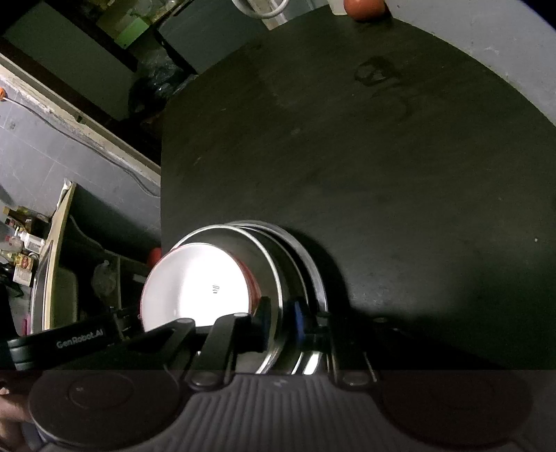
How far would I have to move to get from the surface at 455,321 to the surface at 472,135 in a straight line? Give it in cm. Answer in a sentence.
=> A straight line from the surface at 455,321 to the surface at 472,135 would be 17.7 cm long.
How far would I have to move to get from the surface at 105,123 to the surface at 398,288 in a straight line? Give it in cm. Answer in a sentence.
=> A straight line from the surface at 105,123 to the surface at 398,288 would be 107.6 cm long.
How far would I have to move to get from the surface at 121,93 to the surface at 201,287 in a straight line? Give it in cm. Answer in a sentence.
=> A straight line from the surface at 121,93 to the surface at 201,287 would be 190.0 cm long.
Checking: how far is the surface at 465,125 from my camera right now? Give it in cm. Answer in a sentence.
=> The surface at 465,125 is at a depth of 19.6 cm.
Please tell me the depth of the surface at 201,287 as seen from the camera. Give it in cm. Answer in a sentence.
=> The range from the camera to the surface at 201,287 is 16.7 cm.
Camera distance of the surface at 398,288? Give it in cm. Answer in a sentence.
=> From the lens, the surface at 398,288 is about 18.3 cm away.
